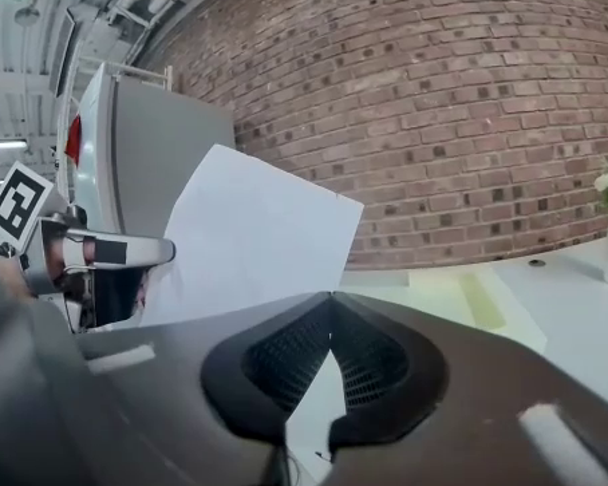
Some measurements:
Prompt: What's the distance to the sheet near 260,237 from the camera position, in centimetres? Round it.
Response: ~22 centimetres

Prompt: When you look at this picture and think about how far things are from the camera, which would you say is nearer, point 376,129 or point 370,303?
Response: Point 370,303

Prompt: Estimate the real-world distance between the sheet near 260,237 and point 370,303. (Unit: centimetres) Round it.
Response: ~15 centimetres

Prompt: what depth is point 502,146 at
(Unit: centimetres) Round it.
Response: ~41 centimetres

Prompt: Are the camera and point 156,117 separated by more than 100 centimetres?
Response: No

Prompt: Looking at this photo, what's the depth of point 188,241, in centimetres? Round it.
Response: ~20 centimetres

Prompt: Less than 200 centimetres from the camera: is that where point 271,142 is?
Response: Yes

